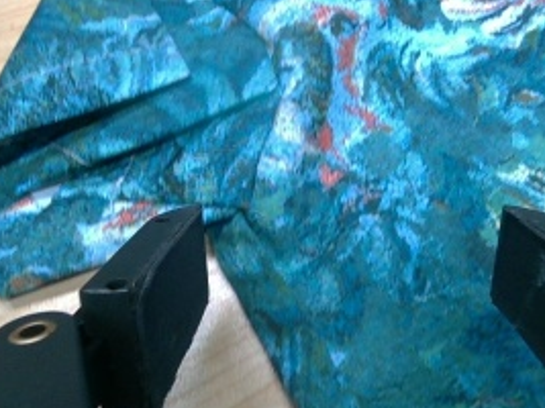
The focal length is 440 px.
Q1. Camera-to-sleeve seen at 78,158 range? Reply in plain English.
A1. The camera is 138 mm from the sleeve seen at 78,158.

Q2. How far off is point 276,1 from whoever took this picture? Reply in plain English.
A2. Somewhere near 169 mm.

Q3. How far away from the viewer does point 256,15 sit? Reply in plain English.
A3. Somewhere near 167 mm.

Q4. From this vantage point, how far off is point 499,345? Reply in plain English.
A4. 107 mm or so.

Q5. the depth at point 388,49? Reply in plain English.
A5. 161 mm or so.

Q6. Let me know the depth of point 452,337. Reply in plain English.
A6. 110 mm.

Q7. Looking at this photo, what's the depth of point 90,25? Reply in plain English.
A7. That's 159 mm.

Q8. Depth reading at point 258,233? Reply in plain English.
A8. Point 258,233 sits about 126 mm away.

